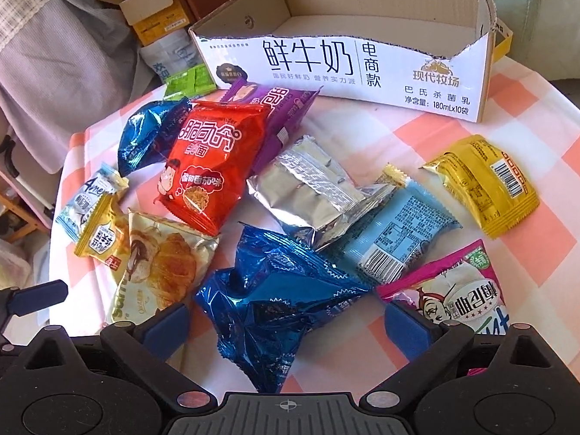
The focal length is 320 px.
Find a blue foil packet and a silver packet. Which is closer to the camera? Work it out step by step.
Blue foil packet: pixel (280, 292), depth ~ 16.1 cm
Silver packet: pixel (304, 187), depth ~ 20.7 cm
Compare the depths: 16.1 < 20.7
Closer: blue foil packet
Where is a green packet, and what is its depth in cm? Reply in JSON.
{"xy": [193, 83], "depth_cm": 34.4}
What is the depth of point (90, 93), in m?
0.579
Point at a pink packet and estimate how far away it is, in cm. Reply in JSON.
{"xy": [458, 286], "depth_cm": 15.4}
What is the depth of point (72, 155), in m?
0.366
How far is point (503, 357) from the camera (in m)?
0.063
